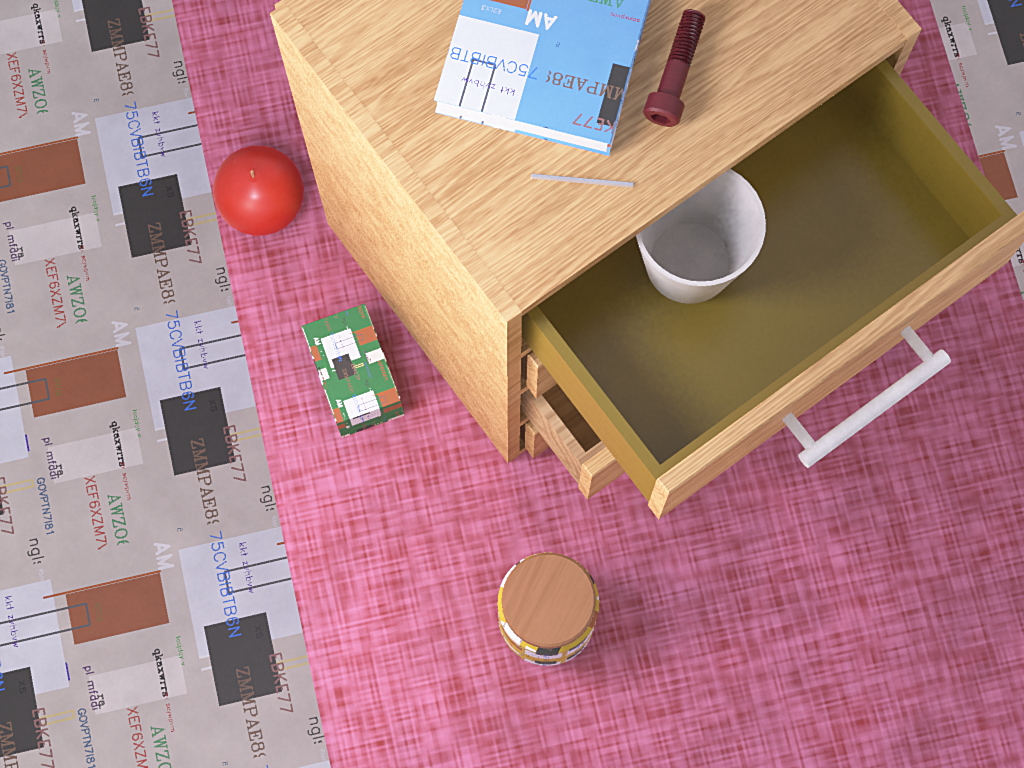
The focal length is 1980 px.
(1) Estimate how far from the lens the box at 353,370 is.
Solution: 5.4 ft
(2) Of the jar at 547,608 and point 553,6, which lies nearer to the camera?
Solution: Point 553,6
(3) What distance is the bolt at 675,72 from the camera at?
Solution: 4.2 ft
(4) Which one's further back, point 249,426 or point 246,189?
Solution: Point 249,426
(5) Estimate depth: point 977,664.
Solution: 5.3 ft
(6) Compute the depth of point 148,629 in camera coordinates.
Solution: 7.8 ft
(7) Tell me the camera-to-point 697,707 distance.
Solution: 5.3 ft
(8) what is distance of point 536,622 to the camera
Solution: 5.0 ft
